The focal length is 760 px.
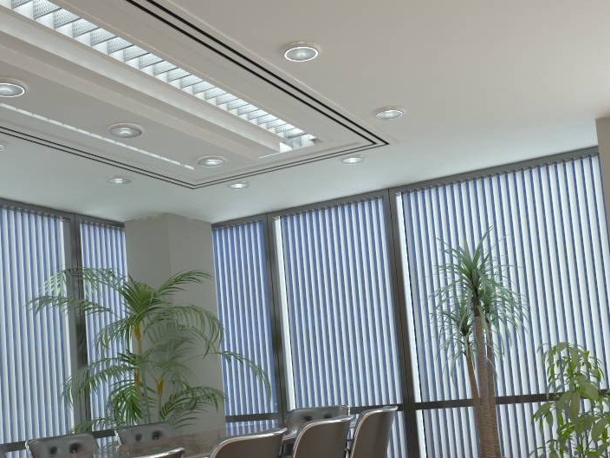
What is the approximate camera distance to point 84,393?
7788 millimetres

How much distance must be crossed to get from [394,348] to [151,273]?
2.77 m

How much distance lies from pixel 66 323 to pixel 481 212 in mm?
4383

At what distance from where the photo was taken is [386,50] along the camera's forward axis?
475 cm

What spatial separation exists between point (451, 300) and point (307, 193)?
1.87 meters

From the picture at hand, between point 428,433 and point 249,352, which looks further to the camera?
point 249,352

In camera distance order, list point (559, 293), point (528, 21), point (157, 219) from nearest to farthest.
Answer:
point (528, 21), point (559, 293), point (157, 219)

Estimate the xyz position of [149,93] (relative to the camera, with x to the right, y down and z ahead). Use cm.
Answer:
(-96, -83, 493)

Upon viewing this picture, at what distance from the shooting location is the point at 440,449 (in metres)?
7.59

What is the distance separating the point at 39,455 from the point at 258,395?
11.6 feet

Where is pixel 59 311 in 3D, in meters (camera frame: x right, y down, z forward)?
(-2.50, 0.85, 7.92)

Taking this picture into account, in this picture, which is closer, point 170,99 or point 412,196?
point 170,99

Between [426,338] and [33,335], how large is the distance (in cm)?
390

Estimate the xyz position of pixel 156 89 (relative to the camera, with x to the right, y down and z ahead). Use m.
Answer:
(-0.93, -0.86, 5.00)

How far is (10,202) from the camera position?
748 centimetres

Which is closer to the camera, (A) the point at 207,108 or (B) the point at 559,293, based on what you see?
(A) the point at 207,108

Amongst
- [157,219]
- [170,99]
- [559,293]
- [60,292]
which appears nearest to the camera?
[170,99]

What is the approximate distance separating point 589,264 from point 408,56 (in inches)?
131

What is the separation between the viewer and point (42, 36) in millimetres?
4230

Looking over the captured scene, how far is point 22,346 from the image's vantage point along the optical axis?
7445mm

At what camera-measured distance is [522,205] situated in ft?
24.5

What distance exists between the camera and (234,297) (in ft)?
29.5

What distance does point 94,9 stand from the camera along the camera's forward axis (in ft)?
13.3
